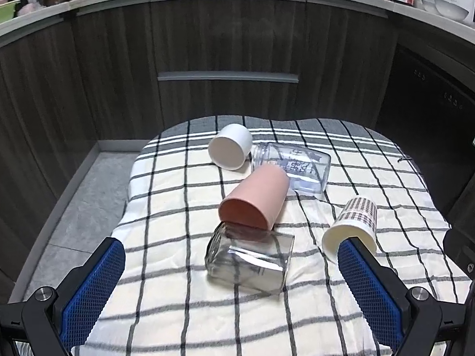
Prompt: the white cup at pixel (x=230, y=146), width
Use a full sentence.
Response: For the white cup at pixel (x=230, y=146), the width is 6.7 cm.

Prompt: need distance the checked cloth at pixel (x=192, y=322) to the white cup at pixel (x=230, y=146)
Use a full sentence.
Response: From the checked cloth at pixel (x=192, y=322) to the white cup at pixel (x=230, y=146) it is 28.3 cm.

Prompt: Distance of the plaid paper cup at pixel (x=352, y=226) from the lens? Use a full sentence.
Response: The camera's distance to the plaid paper cup at pixel (x=352, y=226) comes out to 28.0 cm.

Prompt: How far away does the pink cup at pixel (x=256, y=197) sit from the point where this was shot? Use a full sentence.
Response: The estimated depth of the pink cup at pixel (x=256, y=197) from the camera is 32.1 cm.

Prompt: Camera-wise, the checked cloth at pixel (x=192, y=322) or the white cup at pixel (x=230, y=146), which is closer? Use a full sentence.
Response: Looking at the checked cloth at pixel (x=192, y=322) and the white cup at pixel (x=230, y=146), what sits nearer the lens is the checked cloth.

